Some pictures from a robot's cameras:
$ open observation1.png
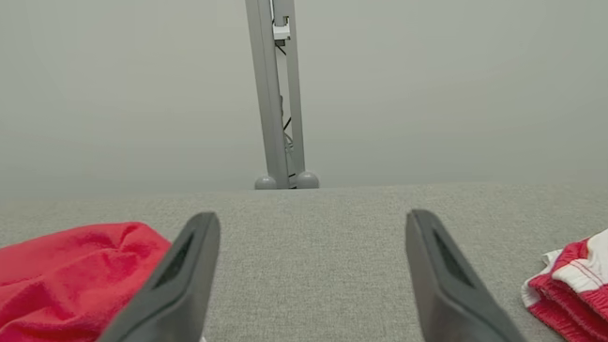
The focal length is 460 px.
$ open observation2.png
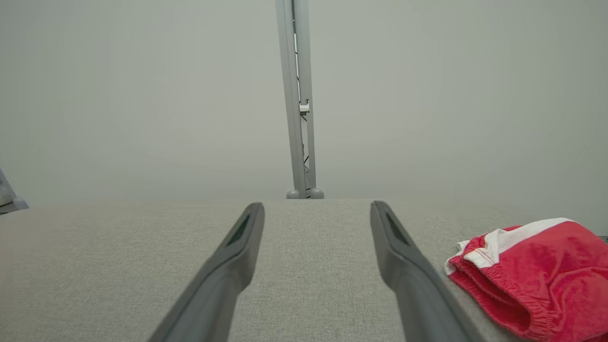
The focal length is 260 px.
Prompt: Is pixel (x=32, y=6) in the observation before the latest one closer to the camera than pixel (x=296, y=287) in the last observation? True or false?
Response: False

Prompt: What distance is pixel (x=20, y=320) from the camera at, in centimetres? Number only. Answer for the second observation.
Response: 26.5

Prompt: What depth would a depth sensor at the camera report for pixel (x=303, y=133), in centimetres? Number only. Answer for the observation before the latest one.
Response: 77.6

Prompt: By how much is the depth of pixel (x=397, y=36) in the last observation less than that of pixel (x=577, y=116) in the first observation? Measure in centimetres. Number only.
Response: 10.8

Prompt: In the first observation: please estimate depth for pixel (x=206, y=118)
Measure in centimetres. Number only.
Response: 76.4

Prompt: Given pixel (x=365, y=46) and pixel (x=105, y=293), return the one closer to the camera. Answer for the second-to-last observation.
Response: pixel (x=105, y=293)

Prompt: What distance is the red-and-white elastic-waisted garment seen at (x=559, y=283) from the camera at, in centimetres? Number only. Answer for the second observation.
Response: 22.7

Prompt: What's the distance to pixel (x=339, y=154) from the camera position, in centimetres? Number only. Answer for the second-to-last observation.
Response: 78.8

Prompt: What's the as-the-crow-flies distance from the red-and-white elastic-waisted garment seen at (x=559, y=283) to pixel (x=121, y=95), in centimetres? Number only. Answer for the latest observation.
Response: 95.0

